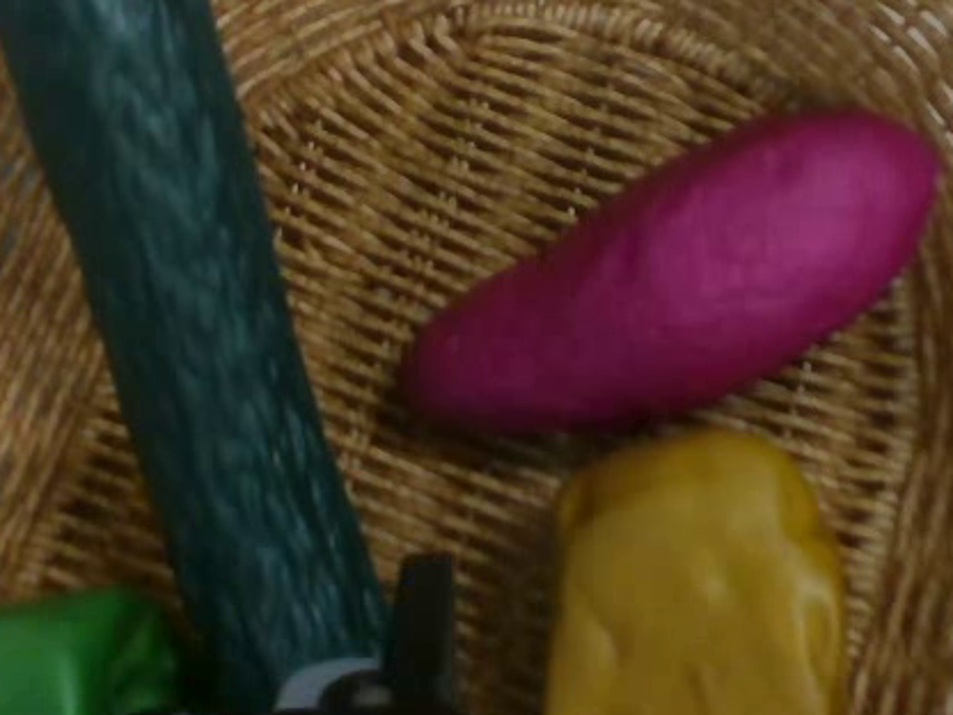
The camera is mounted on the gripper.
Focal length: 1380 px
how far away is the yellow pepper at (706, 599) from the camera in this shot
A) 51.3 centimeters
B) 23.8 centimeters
B) 23.8 centimeters
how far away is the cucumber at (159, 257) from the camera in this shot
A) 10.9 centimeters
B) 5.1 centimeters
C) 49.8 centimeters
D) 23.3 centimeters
D) 23.3 centimeters
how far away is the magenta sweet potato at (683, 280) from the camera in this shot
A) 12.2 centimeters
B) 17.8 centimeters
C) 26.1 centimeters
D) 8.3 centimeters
C) 26.1 centimeters
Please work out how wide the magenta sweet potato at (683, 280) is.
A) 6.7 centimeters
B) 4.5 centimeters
B) 4.5 centimeters
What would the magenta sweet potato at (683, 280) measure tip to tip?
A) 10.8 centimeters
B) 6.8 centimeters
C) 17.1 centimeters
A) 10.8 centimeters
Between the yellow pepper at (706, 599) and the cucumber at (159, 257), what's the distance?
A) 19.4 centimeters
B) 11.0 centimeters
B) 11.0 centimeters
